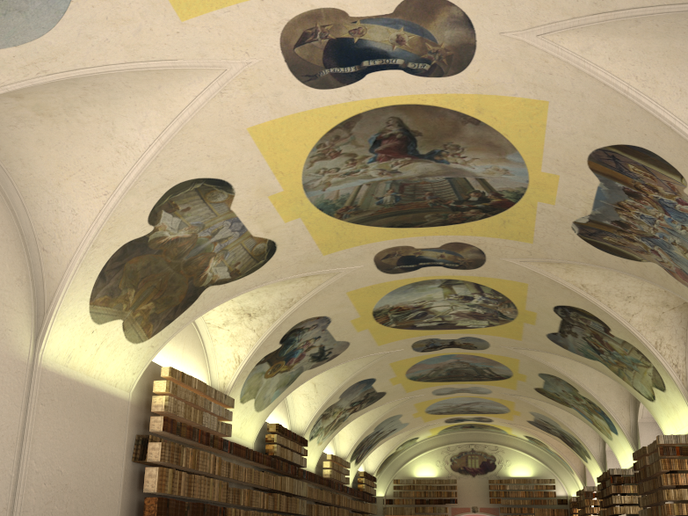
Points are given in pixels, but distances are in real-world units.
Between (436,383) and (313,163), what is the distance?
1898 cm

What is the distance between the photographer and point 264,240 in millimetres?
14632

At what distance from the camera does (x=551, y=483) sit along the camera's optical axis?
40.7m

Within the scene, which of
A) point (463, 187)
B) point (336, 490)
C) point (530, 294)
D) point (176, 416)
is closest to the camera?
point (463, 187)

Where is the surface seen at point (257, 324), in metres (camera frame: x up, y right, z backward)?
(-1.59, -2.04, -18.44)

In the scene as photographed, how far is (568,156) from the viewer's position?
11.8 meters

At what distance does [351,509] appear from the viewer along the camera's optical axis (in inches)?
1339

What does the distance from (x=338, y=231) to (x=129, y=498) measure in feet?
21.1

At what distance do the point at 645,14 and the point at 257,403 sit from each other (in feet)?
50.2

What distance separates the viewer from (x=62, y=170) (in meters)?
11.1

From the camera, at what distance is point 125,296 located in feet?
43.2

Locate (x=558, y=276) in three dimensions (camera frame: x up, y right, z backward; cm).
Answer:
(-40, 461, -1675)

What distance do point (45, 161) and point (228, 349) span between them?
8.75 m

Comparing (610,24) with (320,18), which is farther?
(320,18)

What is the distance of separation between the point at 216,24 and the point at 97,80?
1.67 metres

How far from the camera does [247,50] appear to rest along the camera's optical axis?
9.74 m

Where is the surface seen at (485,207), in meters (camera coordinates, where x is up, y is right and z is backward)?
(0.93, 2.58, -14.28)

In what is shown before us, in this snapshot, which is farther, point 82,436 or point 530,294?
point 530,294

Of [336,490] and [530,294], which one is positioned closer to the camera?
[530,294]

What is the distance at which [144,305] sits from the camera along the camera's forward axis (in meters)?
13.8

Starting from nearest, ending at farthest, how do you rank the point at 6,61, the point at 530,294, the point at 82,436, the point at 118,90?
the point at 6,61 → the point at 118,90 → the point at 82,436 → the point at 530,294

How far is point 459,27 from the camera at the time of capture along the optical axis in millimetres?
9462

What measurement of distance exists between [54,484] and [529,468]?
33536 mm
